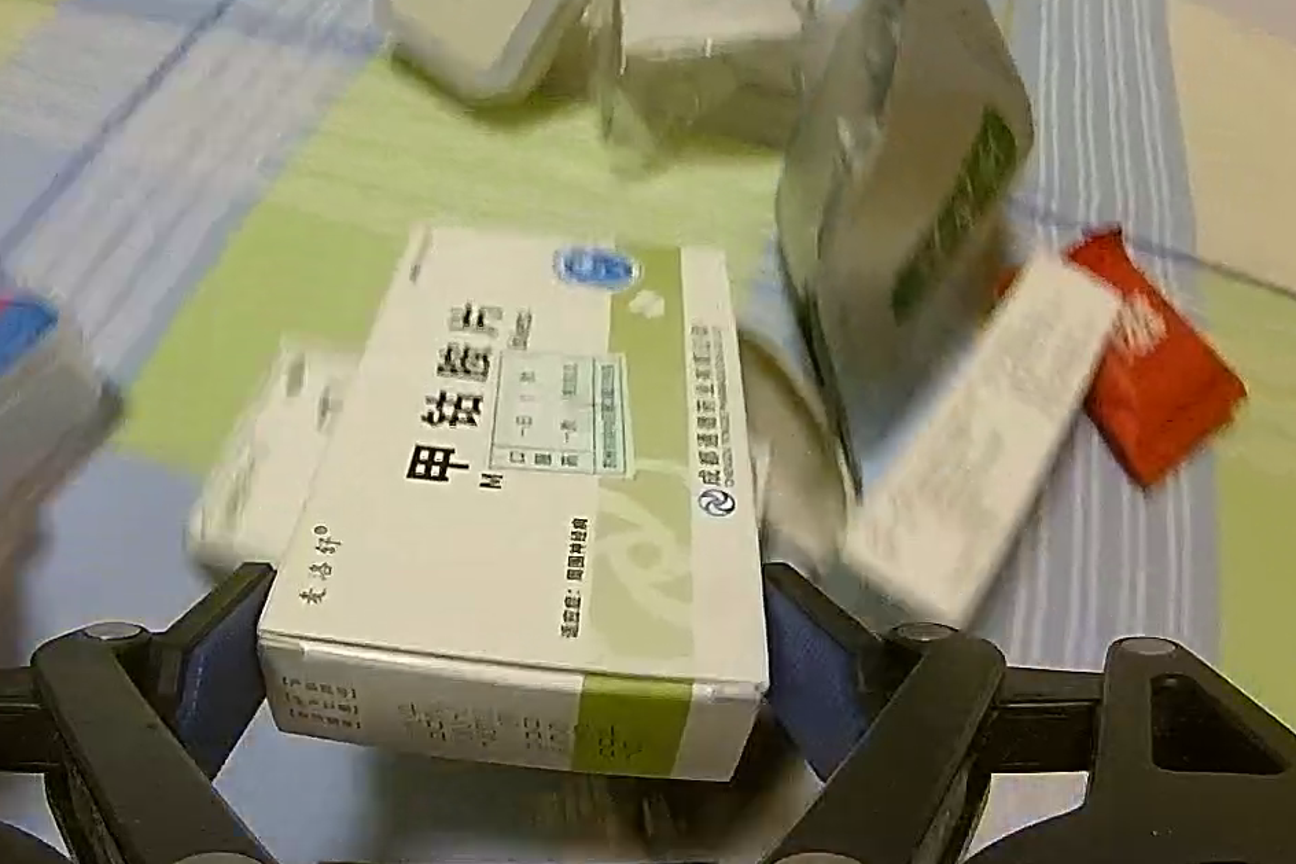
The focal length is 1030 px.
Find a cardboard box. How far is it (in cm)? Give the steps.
Pixel: (522, 566)
Endpoints: (314, 483), (757, 519)
Span in pixels = √((757 - 314)² + (519 - 483)²) = 444 px
Physical span ≈ 6.1 cm
Distance = focal length · physical span / span in pixels = 1030 · 6.1 / 444 = 14.2 cm
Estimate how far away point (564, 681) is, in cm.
11.8
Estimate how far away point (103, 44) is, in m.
0.363
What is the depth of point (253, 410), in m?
0.223
